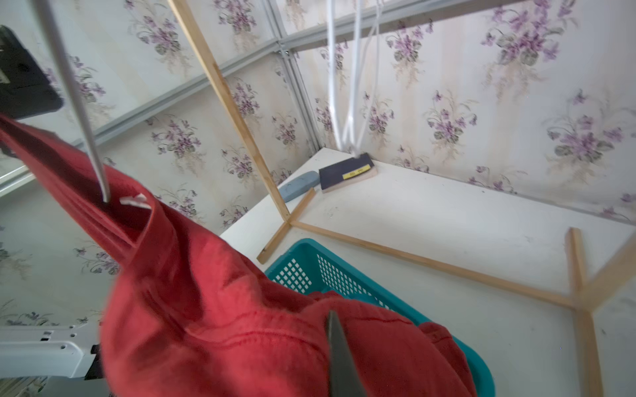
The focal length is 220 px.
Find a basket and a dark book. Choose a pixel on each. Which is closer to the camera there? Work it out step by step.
Basket: pixel (308, 269), depth ≈ 47.4 cm
Dark book: pixel (345, 172), depth ≈ 74.4 cm
Depths: 47.4 < 74.4
Answer: basket
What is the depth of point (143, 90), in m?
0.576
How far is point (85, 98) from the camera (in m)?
0.514
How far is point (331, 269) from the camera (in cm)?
42.5
